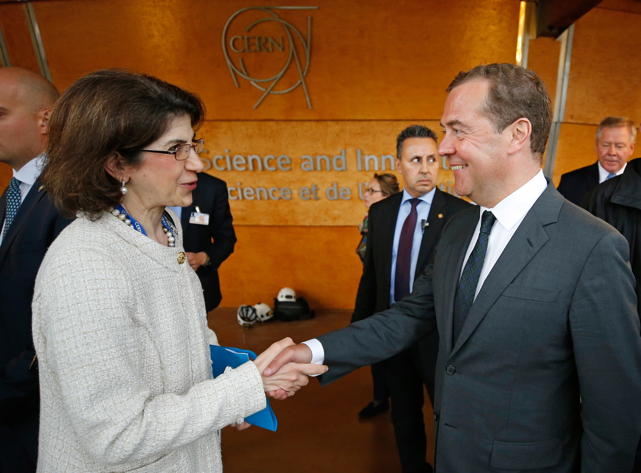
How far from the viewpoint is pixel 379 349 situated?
1.80 m

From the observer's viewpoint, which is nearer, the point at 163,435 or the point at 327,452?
the point at 163,435

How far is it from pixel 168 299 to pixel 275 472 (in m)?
2.13

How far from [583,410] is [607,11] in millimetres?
5652

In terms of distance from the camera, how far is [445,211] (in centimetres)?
286

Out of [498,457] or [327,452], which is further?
[327,452]

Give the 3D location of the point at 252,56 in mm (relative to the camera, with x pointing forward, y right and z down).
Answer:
(5363, -845, -2224)

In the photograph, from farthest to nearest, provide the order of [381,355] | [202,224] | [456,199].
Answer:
[202,224]
[456,199]
[381,355]

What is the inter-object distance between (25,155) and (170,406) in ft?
4.99

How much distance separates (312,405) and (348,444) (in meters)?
0.60

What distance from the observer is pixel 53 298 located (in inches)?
39.8

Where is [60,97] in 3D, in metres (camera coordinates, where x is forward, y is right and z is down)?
(1.17, -0.70, -0.38)

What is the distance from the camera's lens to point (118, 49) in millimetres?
5383

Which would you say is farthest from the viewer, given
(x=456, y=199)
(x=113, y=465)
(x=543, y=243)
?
(x=456, y=199)

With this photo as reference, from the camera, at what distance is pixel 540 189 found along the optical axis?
4.74 ft

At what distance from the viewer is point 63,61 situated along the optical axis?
5.44m

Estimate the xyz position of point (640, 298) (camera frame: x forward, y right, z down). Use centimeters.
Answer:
(211, 156, 30)

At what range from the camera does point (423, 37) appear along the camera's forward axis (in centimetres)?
522

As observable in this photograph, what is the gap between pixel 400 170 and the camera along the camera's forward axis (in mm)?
3219

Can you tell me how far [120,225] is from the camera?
1.20 meters

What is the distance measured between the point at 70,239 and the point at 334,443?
2643 millimetres

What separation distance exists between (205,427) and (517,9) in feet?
18.8

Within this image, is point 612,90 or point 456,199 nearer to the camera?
point 456,199
